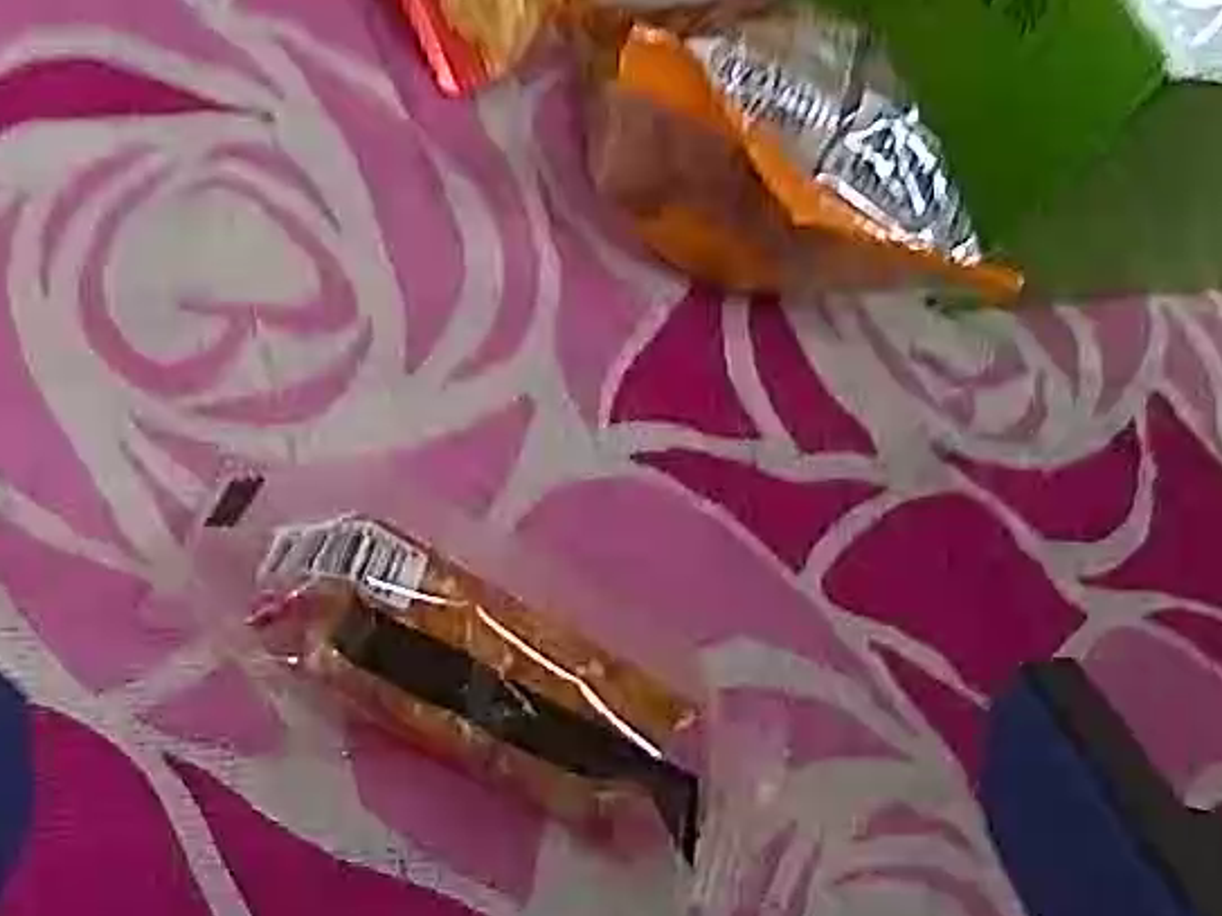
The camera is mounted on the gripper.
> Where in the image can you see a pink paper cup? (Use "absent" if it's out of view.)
absent
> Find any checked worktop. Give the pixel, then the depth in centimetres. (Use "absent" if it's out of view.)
absent
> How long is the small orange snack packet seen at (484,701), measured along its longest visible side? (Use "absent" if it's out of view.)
6.1 centimetres.
